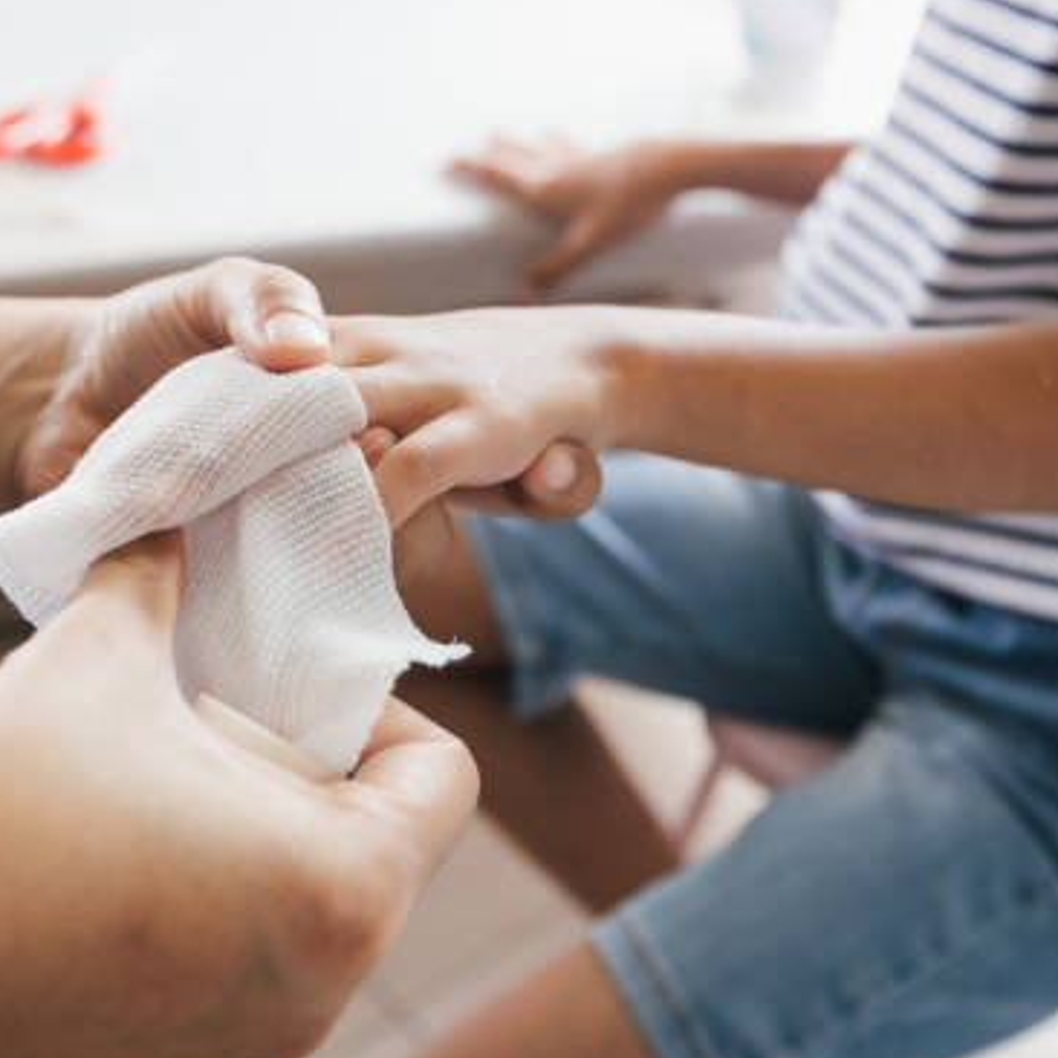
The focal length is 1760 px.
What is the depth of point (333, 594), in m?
0.431
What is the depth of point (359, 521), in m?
0.442
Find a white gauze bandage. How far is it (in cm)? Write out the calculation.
Position in the image: (244, 547)
Opposite edges: (99, 437), (394, 674)
Apparent size = √((394 − 99)² + (674 − 437)²) = 378 px
Physical size ≈ 9.4 cm
Distance from the camera = focal length × physical size ÷ apparent size = 1760 × 9.4 ÷ 378 = 43.8 cm
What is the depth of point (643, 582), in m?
0.657
